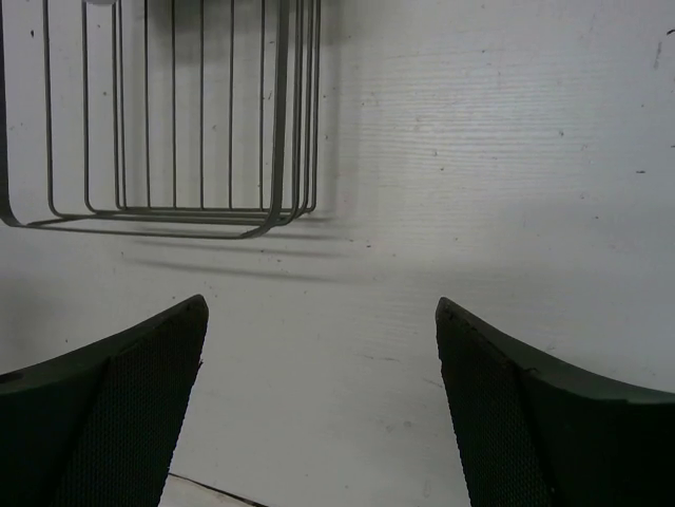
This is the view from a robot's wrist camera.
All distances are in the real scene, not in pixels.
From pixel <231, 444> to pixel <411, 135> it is 31.6 centimetres.
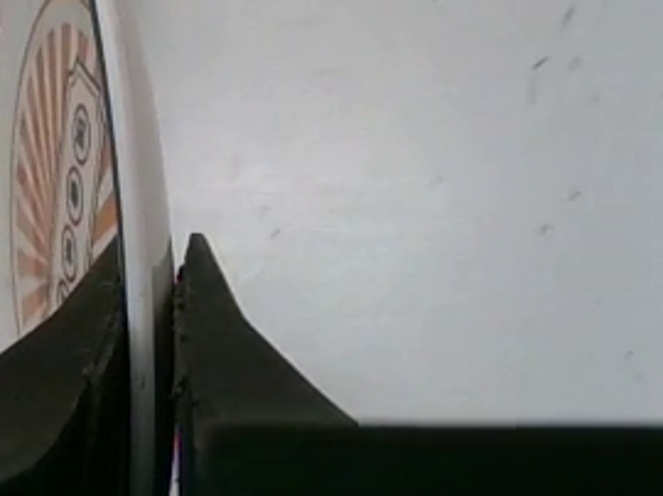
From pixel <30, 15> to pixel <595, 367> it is 31.5 centimetres.
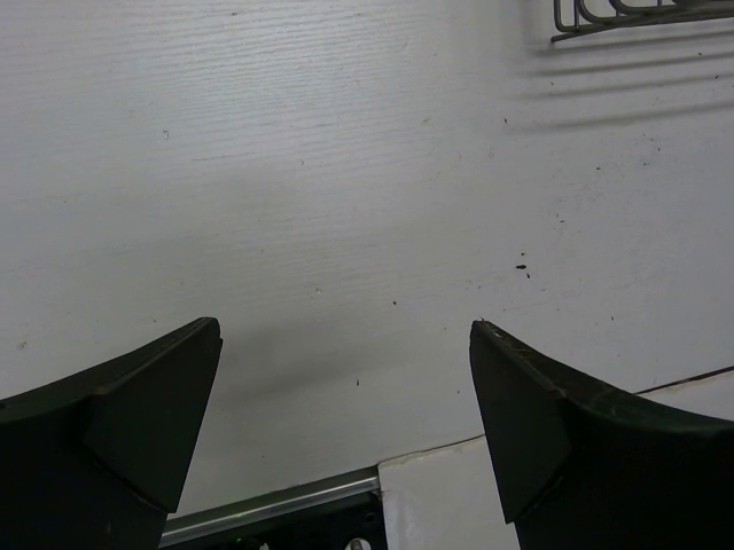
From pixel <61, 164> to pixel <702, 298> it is 45.1 centimetres.
